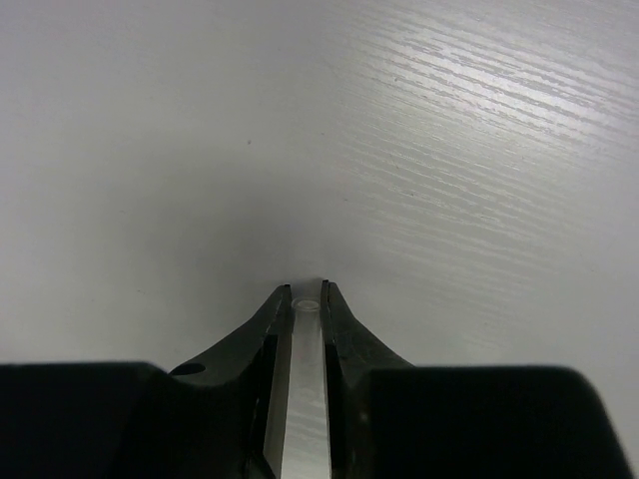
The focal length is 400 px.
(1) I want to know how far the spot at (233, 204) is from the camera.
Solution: 148 mm.
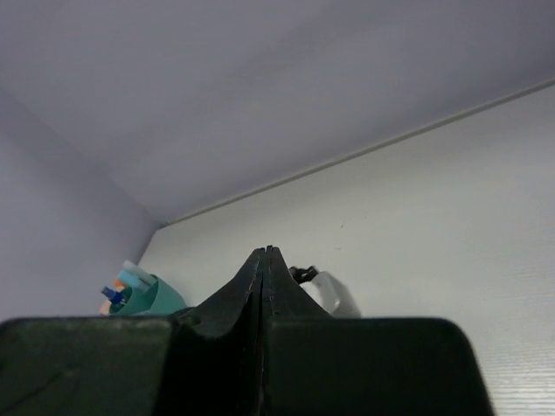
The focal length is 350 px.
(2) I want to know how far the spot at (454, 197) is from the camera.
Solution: 533 mm.
